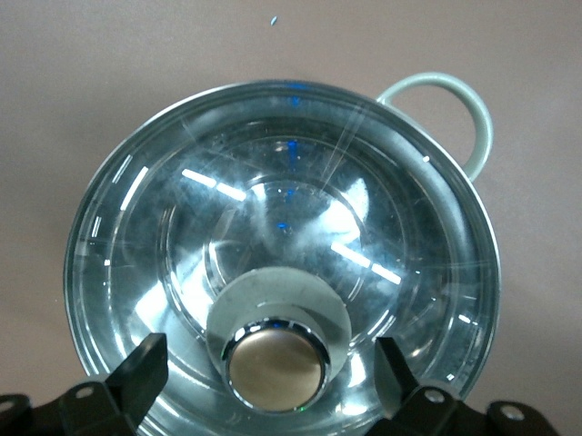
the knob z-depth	0.135 m
